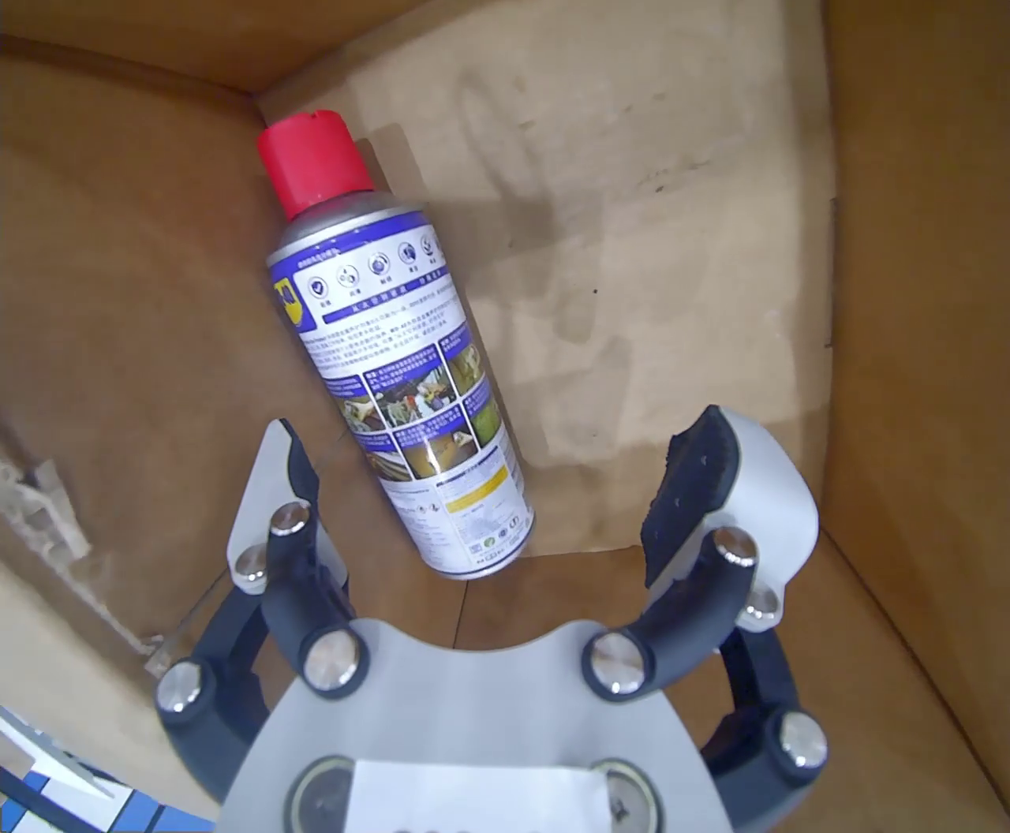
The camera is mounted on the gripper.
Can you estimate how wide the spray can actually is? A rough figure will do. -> 59 mm
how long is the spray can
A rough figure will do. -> 192 mm
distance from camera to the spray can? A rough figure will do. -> 131 mm
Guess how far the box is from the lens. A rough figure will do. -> 147 mm
